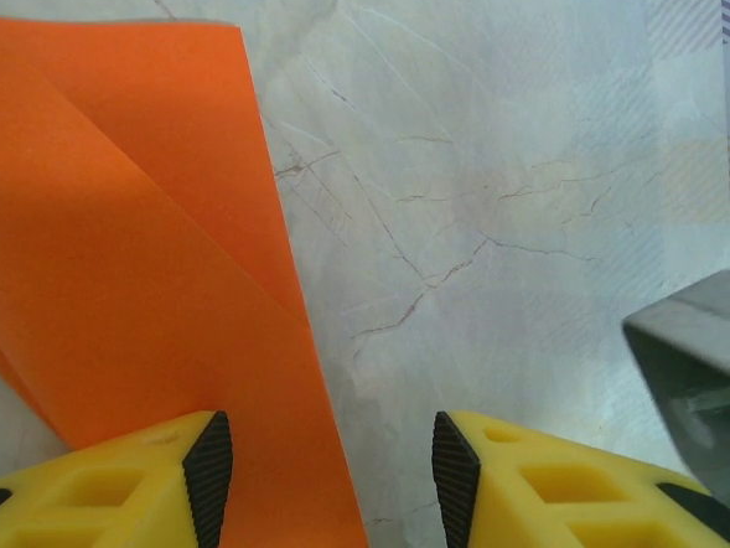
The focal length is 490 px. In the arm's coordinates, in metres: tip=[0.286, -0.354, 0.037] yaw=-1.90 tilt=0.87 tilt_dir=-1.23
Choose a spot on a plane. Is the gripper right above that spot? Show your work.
Plane: at (112, 275)
Where the gripper would land: (276, 417)
Error right in the image ≈ -0.035 m
Error up in the image ≈ 0.030 m
Image right, in the arm's axes = (cos(yaw), sin(yaw)) = (cos(-1.90), sin(-1.90)) = (-0.323, -0.946)
Image up, in the arm's axes = (-sin(yaw), cos(yaw)) = (0.946, -0.323)
Move = error right × image right + error up × image up = -0.035 × (-0.323, -0.946) + 0.030 × (0.946, -0.323) = (0.040, 0.023) m
New position = tip + move = (0.286, -0.354) + (0.040, 0.023) = (0.326, -0.331) m
Distance to move = √(0.040² + 0.023²) = 0.046 m
Lined up (within 0.02 m)? 0.046 ≥ 0.02, so no
